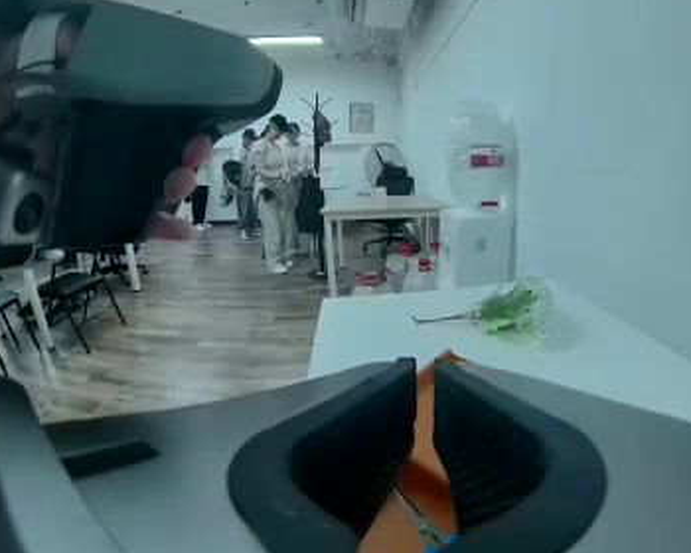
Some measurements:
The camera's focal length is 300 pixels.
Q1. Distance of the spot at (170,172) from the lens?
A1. 0.12 meters

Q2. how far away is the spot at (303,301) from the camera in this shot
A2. 2.61 meters

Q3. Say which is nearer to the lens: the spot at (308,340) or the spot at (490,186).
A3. The spot at (490,186)

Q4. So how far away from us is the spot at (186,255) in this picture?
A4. 3.82 meters

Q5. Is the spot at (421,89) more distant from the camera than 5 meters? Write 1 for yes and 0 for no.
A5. 0

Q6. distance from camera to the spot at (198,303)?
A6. 2.60 meters

